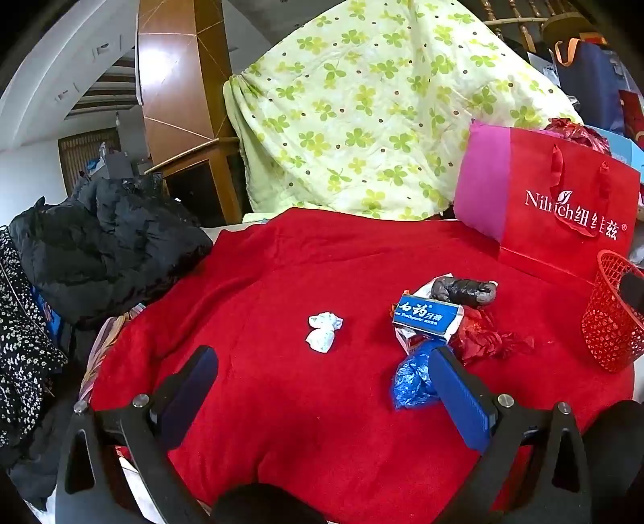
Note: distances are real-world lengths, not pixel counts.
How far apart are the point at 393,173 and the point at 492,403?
41.44 inches

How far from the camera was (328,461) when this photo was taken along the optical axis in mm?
244

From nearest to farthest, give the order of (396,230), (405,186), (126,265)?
(126,265) < (396,230) < (405,186)

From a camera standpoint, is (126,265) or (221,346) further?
(126,265)

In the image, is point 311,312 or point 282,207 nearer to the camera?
point 311,312

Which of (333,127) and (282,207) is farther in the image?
(282,207)

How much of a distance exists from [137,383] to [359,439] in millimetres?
409

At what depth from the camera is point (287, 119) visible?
3.089 feet

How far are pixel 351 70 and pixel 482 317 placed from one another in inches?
43.82

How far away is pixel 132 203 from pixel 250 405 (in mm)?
588

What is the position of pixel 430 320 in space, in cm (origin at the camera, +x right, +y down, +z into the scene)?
(14.6, 5.8, 30.5)

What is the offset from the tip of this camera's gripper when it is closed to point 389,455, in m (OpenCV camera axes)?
(0.081, 0.179, 0.102)

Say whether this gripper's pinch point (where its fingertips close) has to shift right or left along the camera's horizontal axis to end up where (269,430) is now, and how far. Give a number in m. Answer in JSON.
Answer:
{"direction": "left", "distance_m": 0.072}

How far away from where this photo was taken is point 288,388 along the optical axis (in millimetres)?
349

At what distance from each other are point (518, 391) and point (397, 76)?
1.20 meters

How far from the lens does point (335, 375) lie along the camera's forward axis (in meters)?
0.36

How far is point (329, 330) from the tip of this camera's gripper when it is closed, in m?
0.29

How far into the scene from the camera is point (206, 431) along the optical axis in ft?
0.95

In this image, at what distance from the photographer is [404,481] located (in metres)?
0.20

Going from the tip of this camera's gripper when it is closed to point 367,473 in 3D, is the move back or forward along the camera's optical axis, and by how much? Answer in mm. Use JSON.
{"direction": "forward", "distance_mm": 90}

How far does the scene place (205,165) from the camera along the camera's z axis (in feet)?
2.97

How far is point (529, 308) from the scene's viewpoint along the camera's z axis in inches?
14.21

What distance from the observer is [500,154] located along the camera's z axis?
502mm

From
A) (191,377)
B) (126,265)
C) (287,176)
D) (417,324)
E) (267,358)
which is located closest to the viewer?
(191,377)

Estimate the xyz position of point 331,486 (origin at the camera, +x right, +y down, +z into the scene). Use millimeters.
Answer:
(12, 247, 215)

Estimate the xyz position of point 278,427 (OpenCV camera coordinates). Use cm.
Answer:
(-6.0, 20.7, 29.3)

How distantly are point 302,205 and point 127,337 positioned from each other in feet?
2.88
